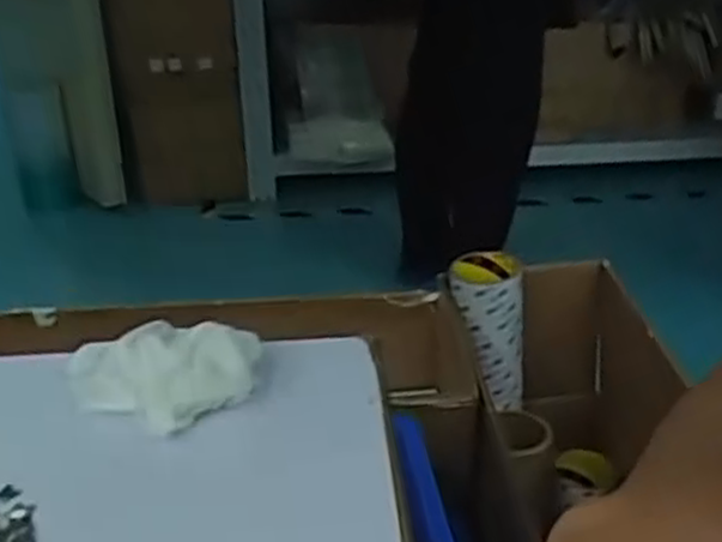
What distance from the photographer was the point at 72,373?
1.200 ft

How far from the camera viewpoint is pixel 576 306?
4.201ft

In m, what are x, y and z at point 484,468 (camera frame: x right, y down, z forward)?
(0.138, 0.220, 1.039)

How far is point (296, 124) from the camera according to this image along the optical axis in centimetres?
288.3

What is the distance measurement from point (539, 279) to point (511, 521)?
321 millimetres

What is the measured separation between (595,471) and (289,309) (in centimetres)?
48.4

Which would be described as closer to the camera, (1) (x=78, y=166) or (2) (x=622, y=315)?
(2) (x=622, y=315)

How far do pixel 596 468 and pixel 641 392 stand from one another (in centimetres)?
15.5

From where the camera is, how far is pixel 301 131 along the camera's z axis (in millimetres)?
2938

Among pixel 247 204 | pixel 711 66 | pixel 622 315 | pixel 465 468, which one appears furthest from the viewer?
pixel 247 204

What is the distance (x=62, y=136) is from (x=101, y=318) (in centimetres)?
117.1

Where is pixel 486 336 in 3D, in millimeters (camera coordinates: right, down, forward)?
(157, 82, 1165)

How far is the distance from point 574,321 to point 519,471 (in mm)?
285

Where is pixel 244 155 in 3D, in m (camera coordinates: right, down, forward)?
(-0.339, -0.337, 2.741)

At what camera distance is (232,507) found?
1.266 feet

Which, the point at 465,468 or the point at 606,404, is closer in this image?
the point at 465,468

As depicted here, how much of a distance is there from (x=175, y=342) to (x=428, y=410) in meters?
0.622

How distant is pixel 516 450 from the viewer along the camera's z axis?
1.122 m

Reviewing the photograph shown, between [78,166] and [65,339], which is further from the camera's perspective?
[78,166]

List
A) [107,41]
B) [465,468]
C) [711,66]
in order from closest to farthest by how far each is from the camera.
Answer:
1. [465,468]
2. [107,41]
3. [711,66]

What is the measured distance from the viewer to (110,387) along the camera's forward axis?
0.342 metres

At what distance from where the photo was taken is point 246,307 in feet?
3.841

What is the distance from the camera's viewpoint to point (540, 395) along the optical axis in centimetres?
132.4
